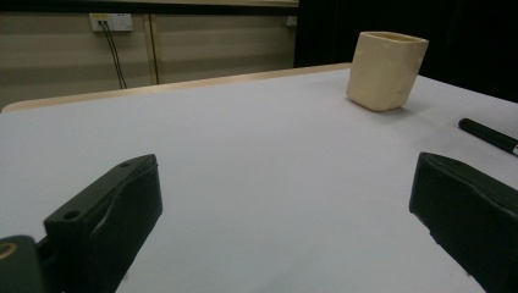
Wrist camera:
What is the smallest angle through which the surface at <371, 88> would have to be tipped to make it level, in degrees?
87 degrees
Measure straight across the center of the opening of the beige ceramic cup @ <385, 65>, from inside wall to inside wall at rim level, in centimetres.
8.2cm
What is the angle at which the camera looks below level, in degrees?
32 degrees
